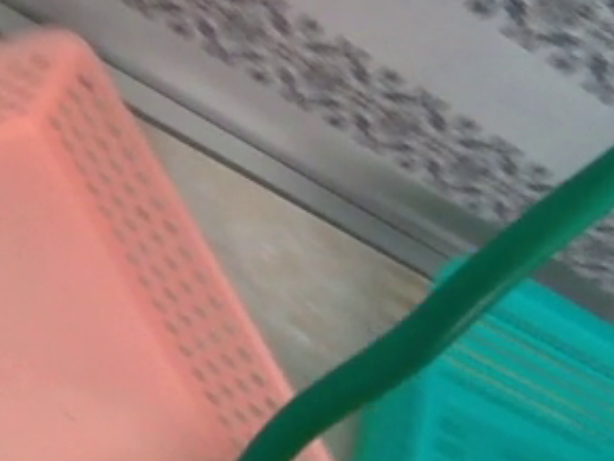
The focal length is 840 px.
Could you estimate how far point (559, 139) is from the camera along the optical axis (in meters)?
0.53

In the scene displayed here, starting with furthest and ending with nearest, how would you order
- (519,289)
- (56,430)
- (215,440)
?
(519,289), (215,440), (56,430)

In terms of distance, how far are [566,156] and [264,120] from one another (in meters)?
0.19

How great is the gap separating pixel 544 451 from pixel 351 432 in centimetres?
16.1

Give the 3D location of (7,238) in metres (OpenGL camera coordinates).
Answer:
(-0.165, -0.005, -0.445)

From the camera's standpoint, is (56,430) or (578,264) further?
(578,264)

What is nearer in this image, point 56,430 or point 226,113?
point 56,430

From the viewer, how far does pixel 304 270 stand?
0.56 metres

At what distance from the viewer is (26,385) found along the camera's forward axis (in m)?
0.42

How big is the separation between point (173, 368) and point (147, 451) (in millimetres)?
49

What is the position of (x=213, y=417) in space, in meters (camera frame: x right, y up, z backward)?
(-0.053, -0.105, -0.467)

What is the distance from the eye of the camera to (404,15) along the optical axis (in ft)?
1.56

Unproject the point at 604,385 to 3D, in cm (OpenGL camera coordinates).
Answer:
(18.5, -9.7, -55.7)

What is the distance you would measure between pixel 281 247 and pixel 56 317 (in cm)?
16.6

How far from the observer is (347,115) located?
553 millimetres

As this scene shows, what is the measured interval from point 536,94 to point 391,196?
138 millimetres

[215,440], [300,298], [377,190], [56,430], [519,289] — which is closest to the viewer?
[56,430]

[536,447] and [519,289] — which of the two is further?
[536,447]

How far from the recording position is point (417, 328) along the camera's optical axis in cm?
5.7

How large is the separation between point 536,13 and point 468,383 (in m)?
0.25

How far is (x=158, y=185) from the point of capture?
1.385 feet

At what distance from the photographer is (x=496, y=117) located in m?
0.53

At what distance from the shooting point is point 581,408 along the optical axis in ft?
1.91
